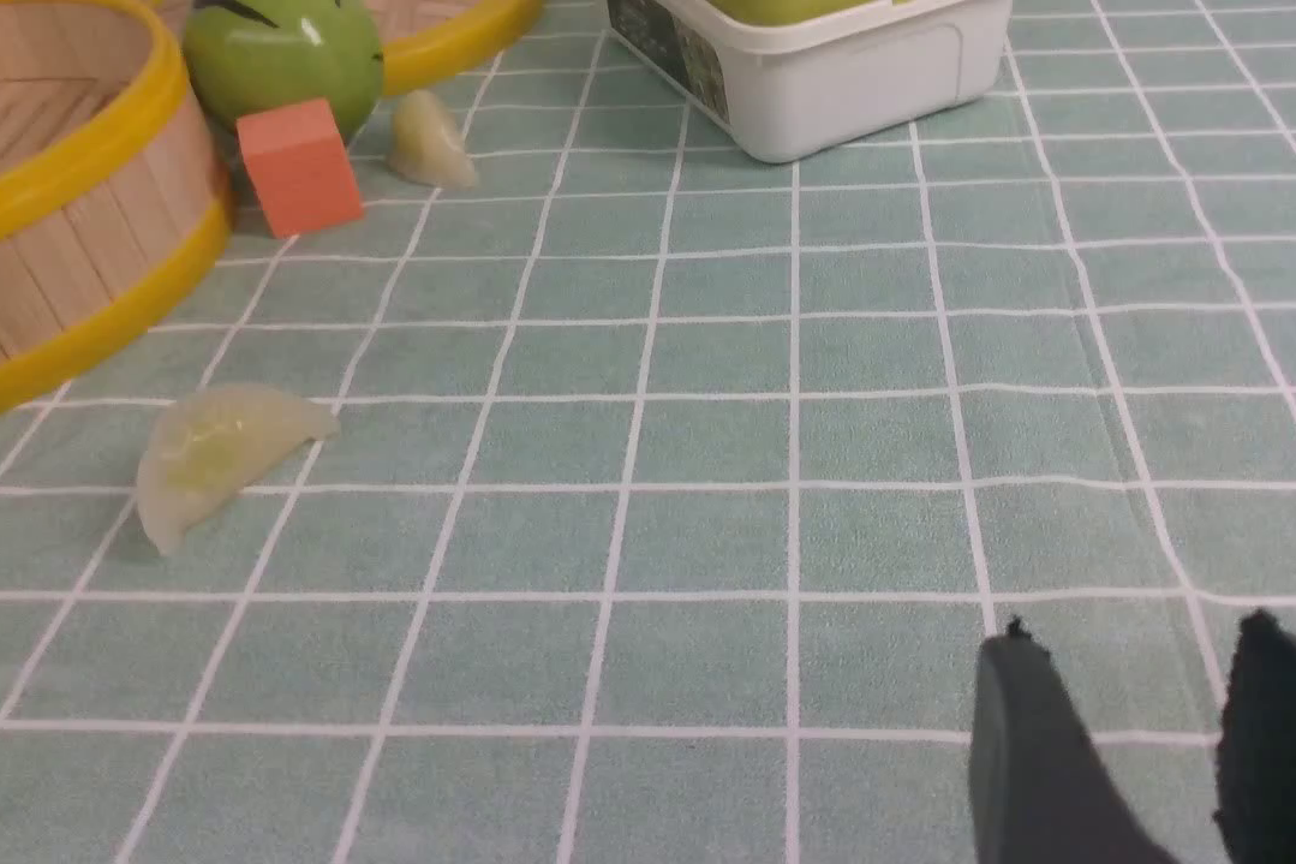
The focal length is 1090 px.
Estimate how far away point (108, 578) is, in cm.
29.8
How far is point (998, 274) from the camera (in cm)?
37.6
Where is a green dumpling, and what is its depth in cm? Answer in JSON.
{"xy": [216, 451], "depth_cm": 30.9}
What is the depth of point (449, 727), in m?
0.256
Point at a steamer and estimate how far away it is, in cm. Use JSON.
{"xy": [73, 276], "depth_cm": 35.5}
